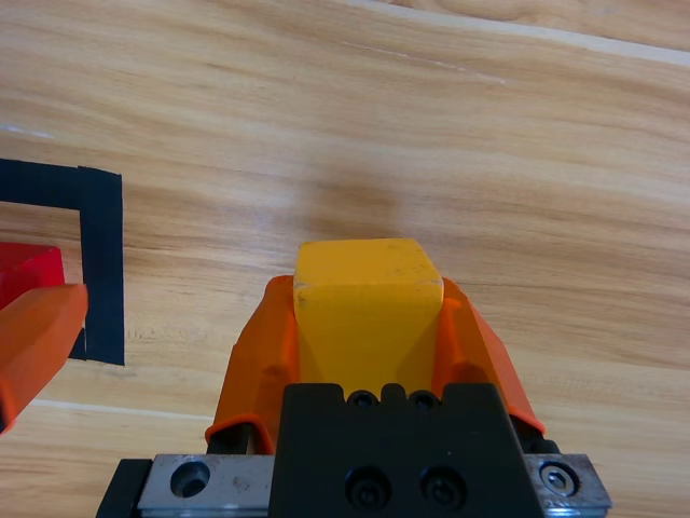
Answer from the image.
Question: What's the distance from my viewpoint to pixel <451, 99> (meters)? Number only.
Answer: 0.190

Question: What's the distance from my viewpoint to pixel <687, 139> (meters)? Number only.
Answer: 0.200

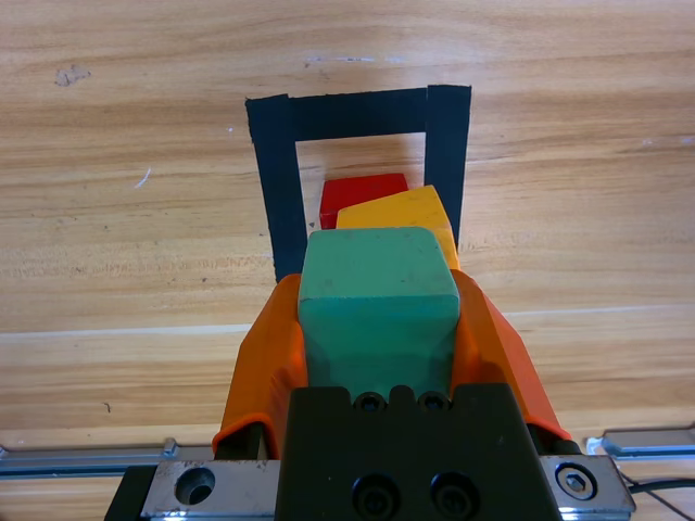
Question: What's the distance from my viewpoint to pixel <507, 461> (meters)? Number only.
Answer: 0.066

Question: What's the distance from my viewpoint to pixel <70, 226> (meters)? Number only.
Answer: 0.229

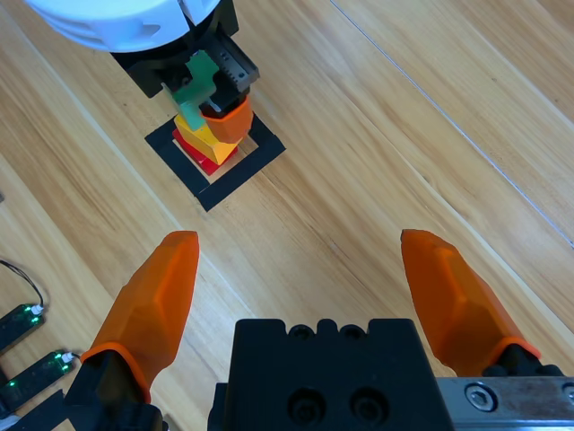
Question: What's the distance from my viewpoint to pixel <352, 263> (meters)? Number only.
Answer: 0.342

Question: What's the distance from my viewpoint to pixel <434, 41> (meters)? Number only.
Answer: 0.387

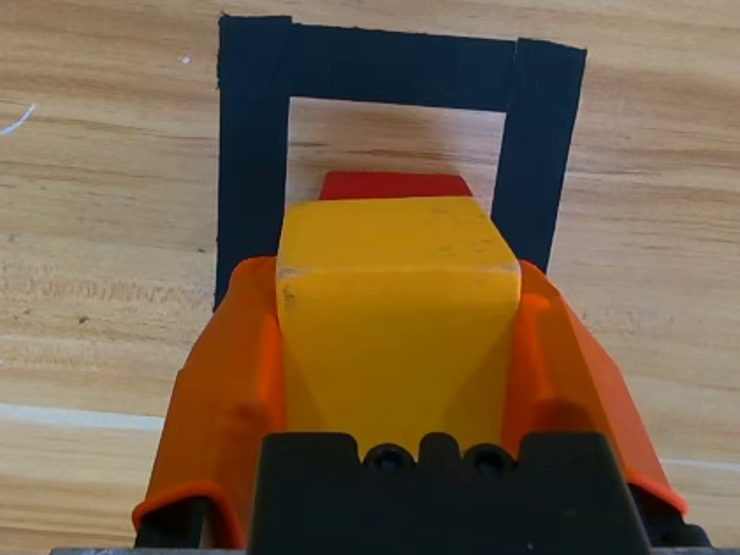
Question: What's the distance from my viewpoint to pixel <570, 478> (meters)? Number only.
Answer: 0.078

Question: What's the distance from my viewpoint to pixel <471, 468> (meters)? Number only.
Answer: 0.080

